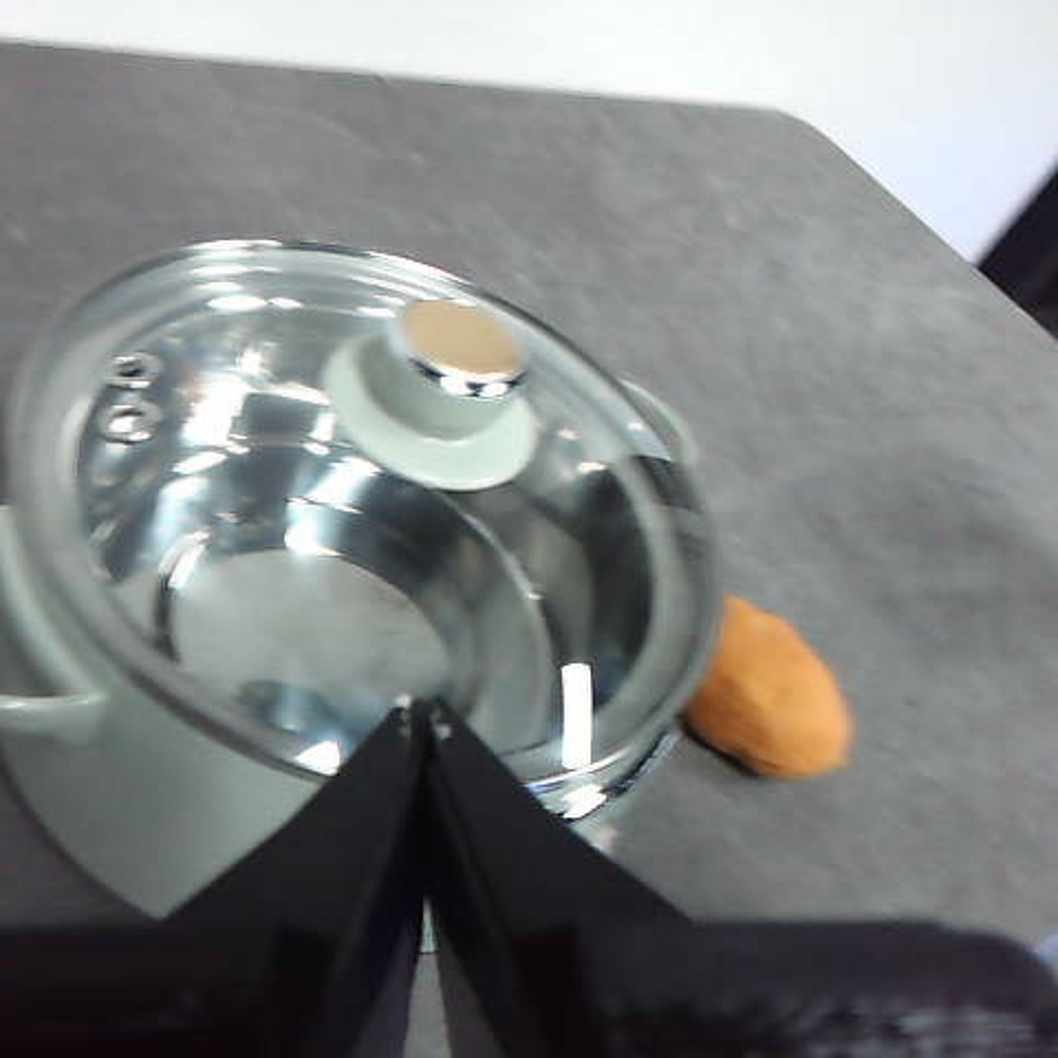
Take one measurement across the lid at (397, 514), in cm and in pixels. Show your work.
Physical size ~ 23.6 cm
Edges: (13, 487), (707, 536)
Apparent size = sqrt((707 - 13)**2 + (536 - 487)**2) = 696 px
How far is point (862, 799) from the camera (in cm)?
49.4
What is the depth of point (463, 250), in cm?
70.9
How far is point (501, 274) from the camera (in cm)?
70.2
